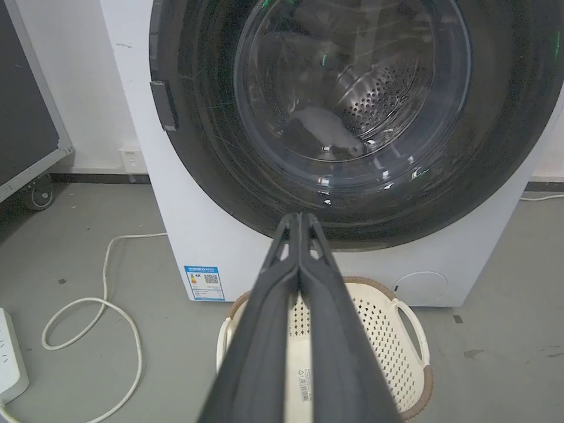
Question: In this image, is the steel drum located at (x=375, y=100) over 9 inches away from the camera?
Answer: yes

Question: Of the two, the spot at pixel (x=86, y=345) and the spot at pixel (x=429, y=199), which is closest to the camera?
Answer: spot at pixel (x=429, y=199)

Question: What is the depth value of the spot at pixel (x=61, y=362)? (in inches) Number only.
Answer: 23.8

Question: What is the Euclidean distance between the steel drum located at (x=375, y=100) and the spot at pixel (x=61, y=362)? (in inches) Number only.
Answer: 30.7

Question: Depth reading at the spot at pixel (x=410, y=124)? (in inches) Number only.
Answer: 16.9

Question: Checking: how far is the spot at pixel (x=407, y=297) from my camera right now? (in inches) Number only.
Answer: 24.0

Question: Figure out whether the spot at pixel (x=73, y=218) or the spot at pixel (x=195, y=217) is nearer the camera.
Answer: spot at pixel (x=195, y=217)

